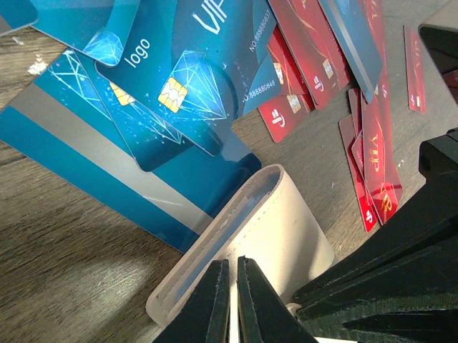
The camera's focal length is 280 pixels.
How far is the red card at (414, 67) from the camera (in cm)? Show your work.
Real size ≈ 8.7 cm
Endpoints: (412, 30), (418, 111)
Size in the image = √((418 - 412)² + (111 - 30)²) = 81 px
Depth = focal length · real size / size in the image = 280 · 8.7 / 81 = 30.1 cm
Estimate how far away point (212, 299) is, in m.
0.06
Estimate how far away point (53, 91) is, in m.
0.08
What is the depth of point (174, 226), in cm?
10.2
